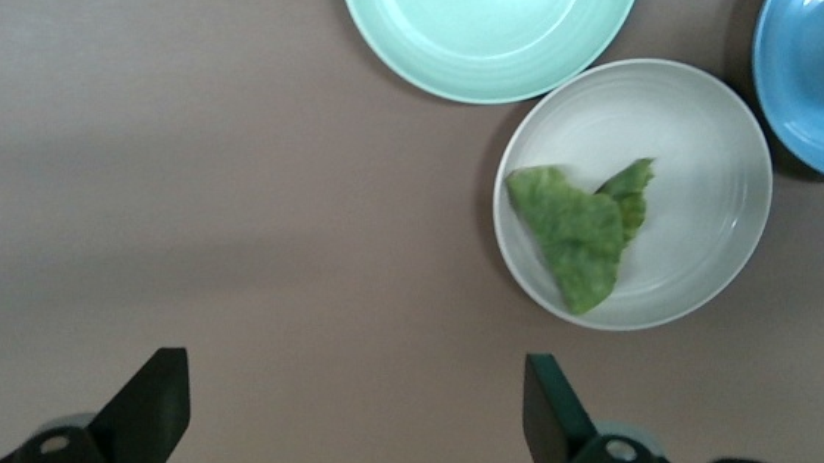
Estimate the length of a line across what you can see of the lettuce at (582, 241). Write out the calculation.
Physical size ≈ 8.9 cm
Endpoints: (579, 187), (587, 311)
Size in pixels = √((587 − 579)² + (311 − 187)²) = 124 px
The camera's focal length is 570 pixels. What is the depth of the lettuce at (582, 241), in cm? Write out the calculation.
Depth = focal length × physical size ÷ size in pixels = 570 × 8.9 ÷ 124 = 40.9 cm
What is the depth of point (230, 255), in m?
0.428
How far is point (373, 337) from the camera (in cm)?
44.4
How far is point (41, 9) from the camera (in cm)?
38.9
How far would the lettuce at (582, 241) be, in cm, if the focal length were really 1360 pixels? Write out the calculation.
Depth = focal length × physical size ÷ size in pixels = 1360 × 8.9 ÷ 124 = 97.6 cm
